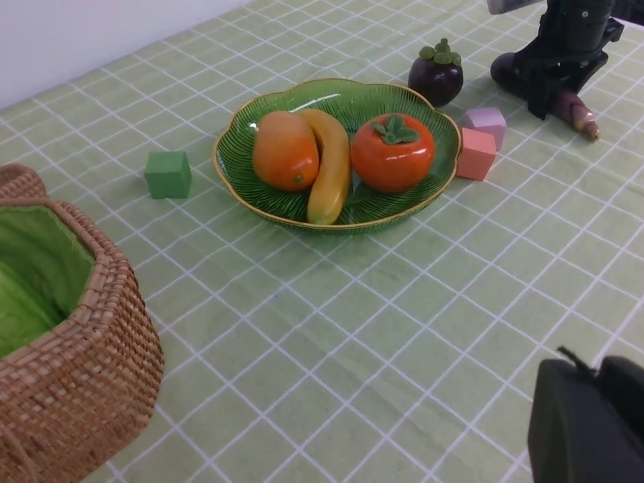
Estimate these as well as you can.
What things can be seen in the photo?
There is a green dish holding a tomato and other produce, a round dark purple item with a green top, small coloured blocks, a brown basket with a green lining, long dark items at the top right, and parts of dark robot hardware.

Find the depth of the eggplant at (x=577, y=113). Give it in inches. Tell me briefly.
27.2 inches, roughly.

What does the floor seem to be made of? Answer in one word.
Tile

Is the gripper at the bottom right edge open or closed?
It isn't possible to tell, because only part of it is in view.

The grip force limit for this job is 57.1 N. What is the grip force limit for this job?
The grip force limit is 57.1 N.

